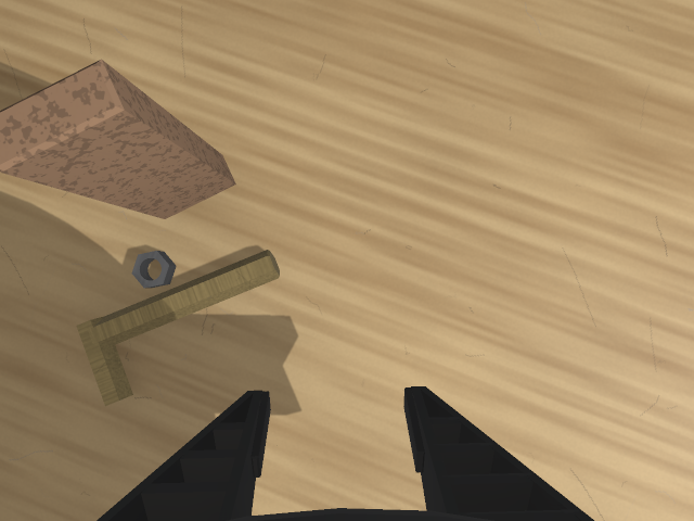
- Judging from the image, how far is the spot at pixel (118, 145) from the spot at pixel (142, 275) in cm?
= 5.8
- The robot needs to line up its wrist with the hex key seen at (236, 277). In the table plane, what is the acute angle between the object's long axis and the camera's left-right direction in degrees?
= 22
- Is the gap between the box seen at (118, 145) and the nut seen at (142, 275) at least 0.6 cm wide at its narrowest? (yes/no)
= Yes
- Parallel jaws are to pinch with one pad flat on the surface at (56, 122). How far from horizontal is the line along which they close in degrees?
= 90
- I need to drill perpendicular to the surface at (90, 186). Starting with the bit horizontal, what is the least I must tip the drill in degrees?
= 0
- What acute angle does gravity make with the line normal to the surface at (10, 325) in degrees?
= 0
